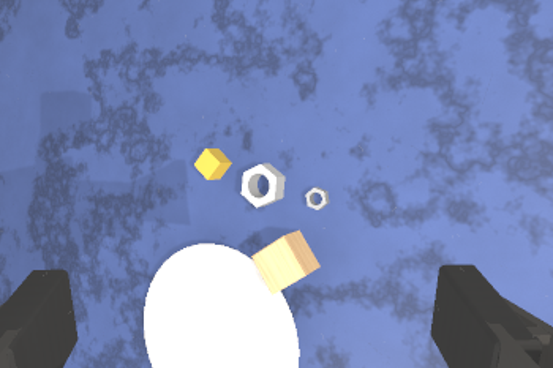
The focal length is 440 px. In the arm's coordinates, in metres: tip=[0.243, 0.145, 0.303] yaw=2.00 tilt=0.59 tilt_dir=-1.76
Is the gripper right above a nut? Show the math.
Nut: pixel (312, 201)
Going straight down, the gripper lands at: (428, 200)
Offset right in the picture ≈ -0.088 m
Offset up in the picture ≈ -0.003 m
Picture right, in the arm's axes = (cos(yaw), sin(yaw)) = (cos(2.00), sin(2.00)) = (-0.416, 0.909)
Picture up, in the arm's axes = (-sin(yaw), cos(yaw)) = (-0.909, -0.416)
Move = offset right × picture right + offset up × picture up = -0.088 × (-0.416, 0.909) + (-0.003) × (-0.909, -0.416) = (0.039, -0.079) m
Target = tip + move = (0.243, 0.145) + (0.039, -0.079) = (0.282, 0.066) m
Length of the move = √(0.039² + (-0.079)²) = 0.088 m
Lined up (within 0.02 m)? 0.088 ≥ 0.02, so no
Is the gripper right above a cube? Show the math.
Cube: pixel (285, 261)
Going straight down, the gripper lands at: (428, 200)
Offset right in the picture ≈ -0.100 m
Offset up in the picture ≈ -0.048 m
Picture right, in the arm's axes = (cos(yaw), sin(yaw)) = (cos(2.00), sin(2.00)) = (-0.416, 0.909)
Picture up, in the arm's axes = (-sin(yaw), cos(yaw)) = (-0.909, -0.416)
Move = offset right × picture right + offset up × picture up = -0.100 × (-0.416, 0.909) + (-0.048) × (-0.909, -0.416) = (0.085, -0.071) m
Target = tip + move = (0.243, 0.145) + (0.085, -0.071) = (0.328, 0.074) m
Length of the move = √(0.085² + (-0.071)²) = 0.111 m
Lined up (within 0.02 m)? 0.111 ≥ 0.02, so no
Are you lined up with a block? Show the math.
Block: pixel (212, 163)
Going straight down, the gripper lands at: (428, 200)
Offset right in the picture ≈ -0.176 m
Offset up in the picture ≈ 0.028 m
Picture right, in the arm's axes = (cos(yaw), sin(yaw)) = (cos(2.00), sin(2.00)) = (-0.416, 0.909)
Picture up, in the arm's axes = (-sin(yaw), cos(yaw)) = (-0.909, -0.416)
Move = offset right × picture right + offset up × picture up = -0.176 × (-0.416, 0.909) + 0.028 × (-0.909, -0.416) = (0.048, -0.172) m
Target = tip + move = (0.243, 0.145) + (0.048, -0.172) = (0.291, -0.027) m
Length of the move = √(0.048² + (-0.172)²) = 0.179 m
Lined up (within 0.02 m)? 0.179 ≥ 0.02, so no
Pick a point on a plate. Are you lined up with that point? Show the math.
Plate: pixel (220, 340)
Going straight down, the gripper lands at: (428, 200)
Offset right in the picture ≈ -0.179 m
Offset up in the picture ≈ -0.132 m
Picture right, in the arm's axes = (cos(yaw), sin(yaw)) = (cos(2.00), sin(2.00)) = (-0.416, 0.909)
Picture up, in the arm's axes = (-sin(yaw), cos(yaw)) = (-0.909, -0.416)
Move = offset right × picture right + offset up × picture up = -0.179 × (-0.416, 0.909) + (-0.132) × (-0.909, -0.416) = (0.194, -0.108) m
Target = tip + move = (0.243, 0.145) + (0.194, -0.108) = (0.437, 0.037) m
Length of the move = √(0.194² + (-0.108)²) = 0.222 m
Lined up (within 0.02 m)? 0.222 ≥ 0.02, so no
